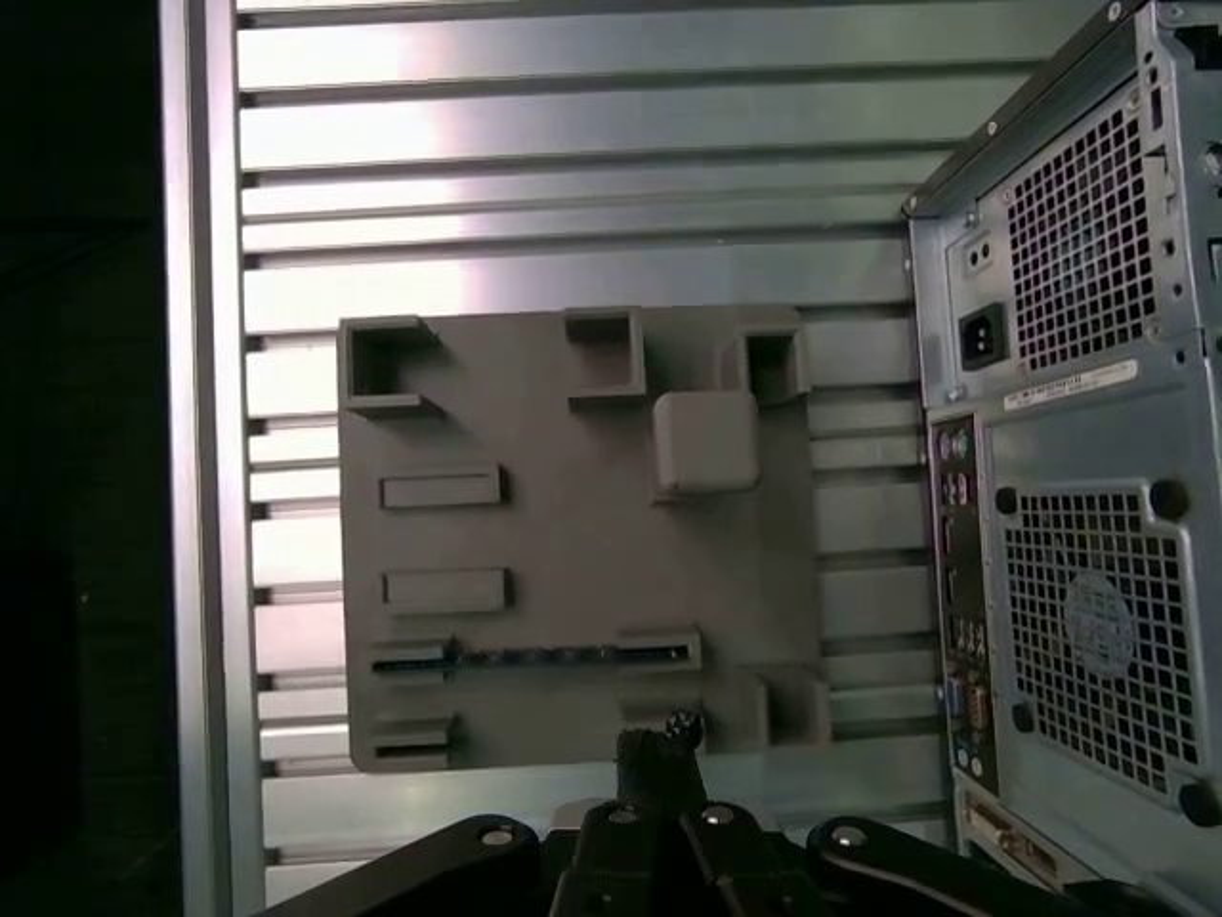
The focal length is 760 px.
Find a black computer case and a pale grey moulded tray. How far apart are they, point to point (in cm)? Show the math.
Black computer case: at (1070, 383), depth ≈ 24.4 cm
Pale grey moulded tray: at (556, 537), depth ≈ 34.7 cm
Difference across the image ≈ 18.4 cm
Depth difference = 34.7 − 24.4 = 10.3 cm
Distance = √(difference across the image² + depth difference²) = √(18.4² + 10.3²) = 21.1 cm
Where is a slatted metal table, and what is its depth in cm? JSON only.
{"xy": [575, 213], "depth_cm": 36.3}
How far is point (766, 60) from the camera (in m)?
0.369
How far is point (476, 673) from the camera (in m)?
0.345
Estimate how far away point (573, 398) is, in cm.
31.9
